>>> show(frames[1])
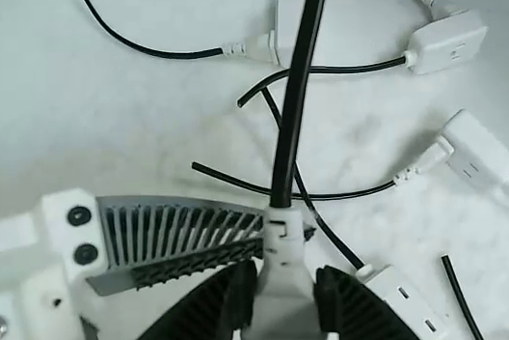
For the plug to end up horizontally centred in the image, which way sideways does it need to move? Left
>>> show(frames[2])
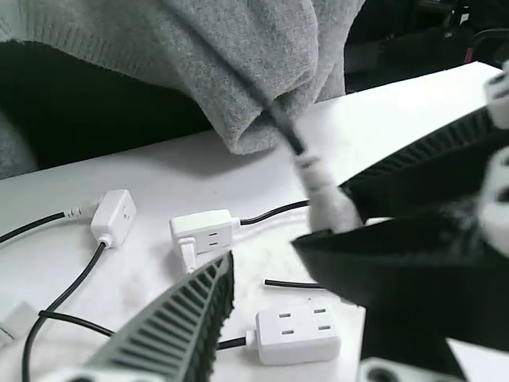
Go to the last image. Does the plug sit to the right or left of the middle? Left
